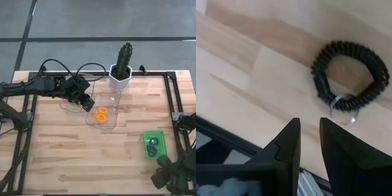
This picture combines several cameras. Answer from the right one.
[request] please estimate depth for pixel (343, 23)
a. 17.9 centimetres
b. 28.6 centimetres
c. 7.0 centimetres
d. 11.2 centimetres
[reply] d.
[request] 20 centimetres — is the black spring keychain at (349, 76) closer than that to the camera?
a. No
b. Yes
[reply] b.
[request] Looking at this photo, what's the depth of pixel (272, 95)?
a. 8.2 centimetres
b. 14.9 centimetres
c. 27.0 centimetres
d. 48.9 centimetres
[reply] b.
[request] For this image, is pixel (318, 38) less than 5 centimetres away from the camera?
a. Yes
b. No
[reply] b.
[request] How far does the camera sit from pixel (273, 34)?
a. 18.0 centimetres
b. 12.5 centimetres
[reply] b.
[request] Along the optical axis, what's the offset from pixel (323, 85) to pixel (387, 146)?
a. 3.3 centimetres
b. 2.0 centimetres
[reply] b.
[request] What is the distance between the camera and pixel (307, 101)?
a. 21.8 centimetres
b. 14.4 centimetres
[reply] b.
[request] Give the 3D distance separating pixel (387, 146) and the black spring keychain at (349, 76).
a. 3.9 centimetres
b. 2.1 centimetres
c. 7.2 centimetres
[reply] c.
